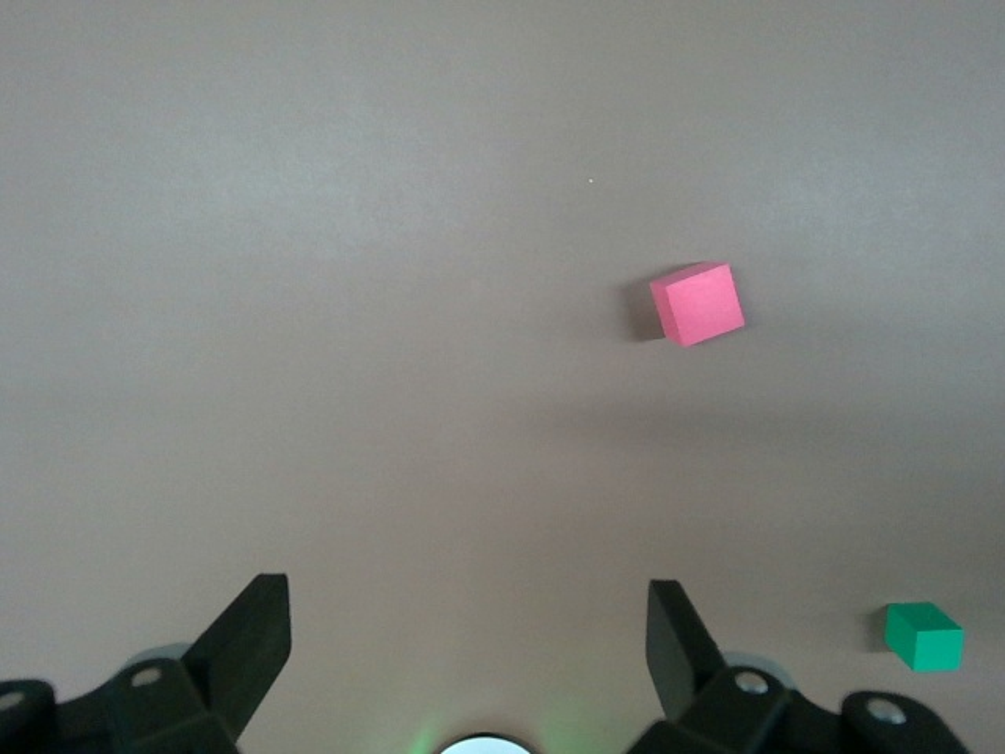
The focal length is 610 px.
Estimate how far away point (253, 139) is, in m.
0.570
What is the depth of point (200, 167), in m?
0.576
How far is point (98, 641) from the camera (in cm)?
69.1
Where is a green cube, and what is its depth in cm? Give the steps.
Pixel: (922, 635)
Endpoints: (924, 603), (924, 671)
Span in pixels = 671 - 603 = 68 px
Real span ≈ 7.0 cm
Depth = focal length * real span / span in pixels = 610 * 7.0 / 68 = 62.8 cm
